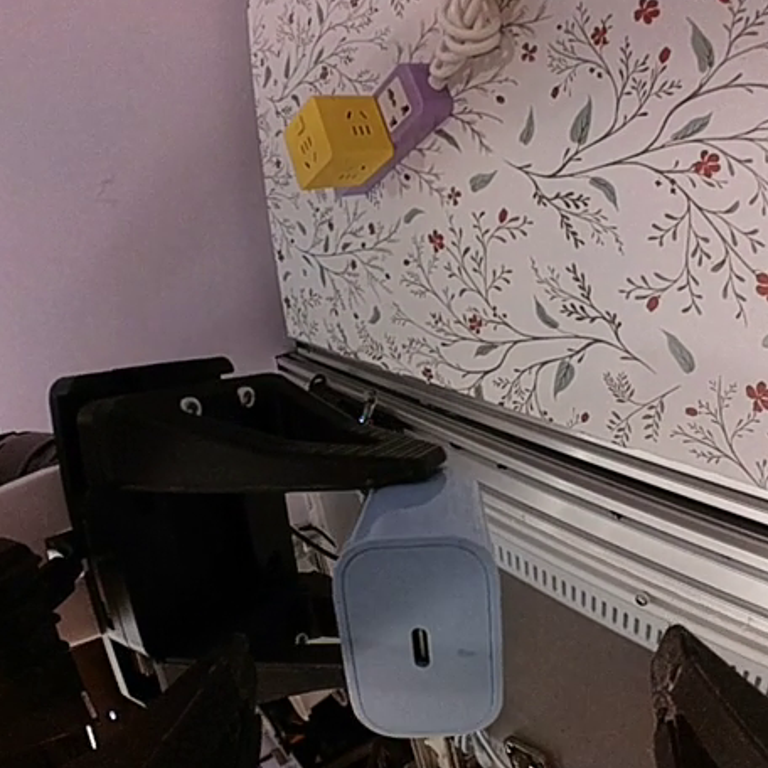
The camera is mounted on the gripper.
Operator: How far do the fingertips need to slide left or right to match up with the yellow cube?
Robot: Left by 8.0 centimeters
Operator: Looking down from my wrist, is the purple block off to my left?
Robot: Yes
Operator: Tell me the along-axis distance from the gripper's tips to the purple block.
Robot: 38.1 centimeters
